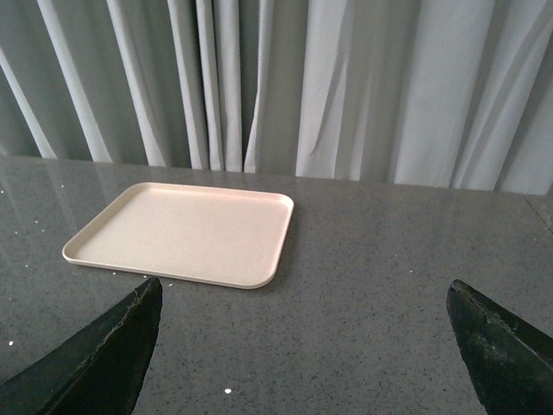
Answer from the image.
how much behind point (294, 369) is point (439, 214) 23.4 centimeters
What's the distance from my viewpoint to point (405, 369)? 33.7 centimeters
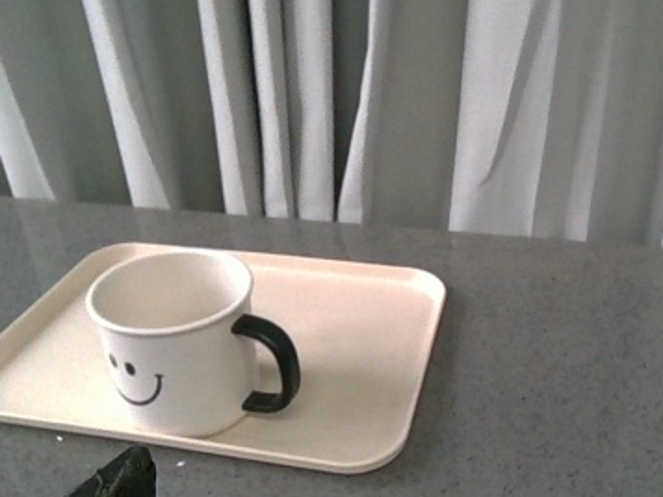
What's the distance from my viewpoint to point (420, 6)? 60.9 centimeters
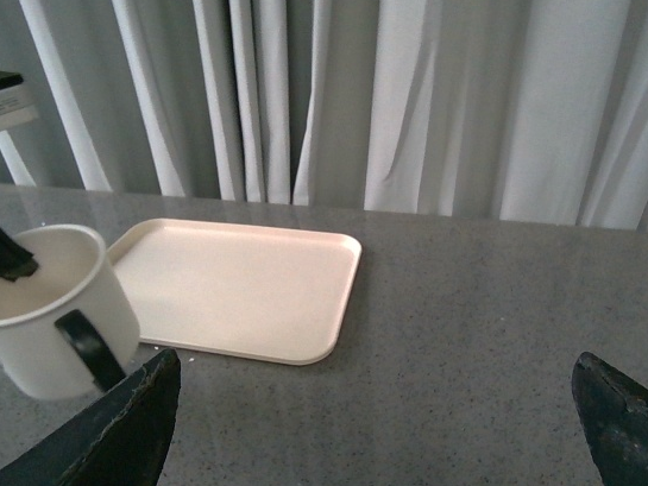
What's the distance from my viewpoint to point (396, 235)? 62.7 centimeters
